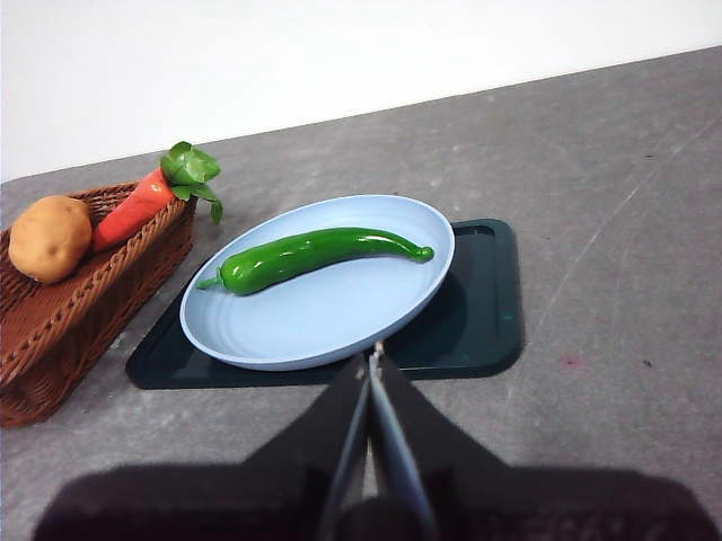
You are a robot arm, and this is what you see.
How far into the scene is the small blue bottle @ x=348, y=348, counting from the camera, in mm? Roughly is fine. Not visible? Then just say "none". none
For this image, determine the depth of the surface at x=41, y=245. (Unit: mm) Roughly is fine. 447
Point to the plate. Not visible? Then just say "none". x=315, y=316
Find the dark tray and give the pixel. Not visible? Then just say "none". x=474, y=311
